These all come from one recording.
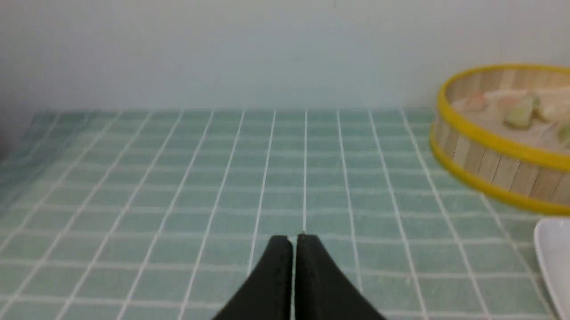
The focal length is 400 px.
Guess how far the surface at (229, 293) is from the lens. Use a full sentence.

Looking through the camera, the surface at (229, 293) is about 13.1 in away.

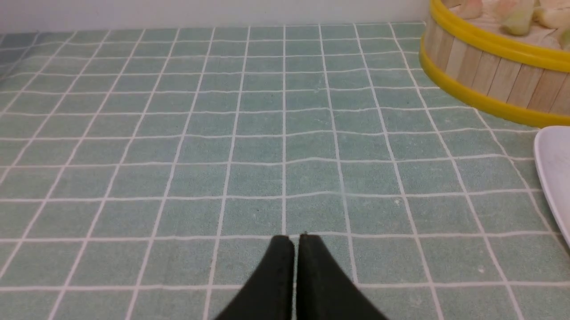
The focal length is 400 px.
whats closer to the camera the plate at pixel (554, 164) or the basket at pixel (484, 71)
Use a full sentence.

Between the plate at pixel (554, 164) and the basket at pixel (484, 71), the one more in the foreground is the plate.

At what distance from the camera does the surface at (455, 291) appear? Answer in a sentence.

The distance from the camera to the surface at (455, 291) comes out to 10.1 in.

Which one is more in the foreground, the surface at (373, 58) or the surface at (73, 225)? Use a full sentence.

Of the two, the surface at (373, 58) and the surface at (73, 225), the one nearest the camera is the surface at (73, 225).

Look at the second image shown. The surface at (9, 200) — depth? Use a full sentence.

The camera sees the surface at (9, 200) at a depth of 12.5 in.

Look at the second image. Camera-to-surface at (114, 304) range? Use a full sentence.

Judging by eye, the surface at (114, 304) is 9.9 in from the camera.

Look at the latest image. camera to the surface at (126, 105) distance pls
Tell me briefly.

The surface at (126, 105) sits 16.3 in from the camera.

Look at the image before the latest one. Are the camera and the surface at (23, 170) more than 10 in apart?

yes

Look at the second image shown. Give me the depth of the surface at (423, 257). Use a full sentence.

The distance from the camera to the surface at (423, 257) is 10.8 in.

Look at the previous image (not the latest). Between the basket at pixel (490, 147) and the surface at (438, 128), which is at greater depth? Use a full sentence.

In terms of distance to the camera, between the basket at pixel (490, 147) and the surface at (438, 128) the larger belongs to the surface at (438, 128).

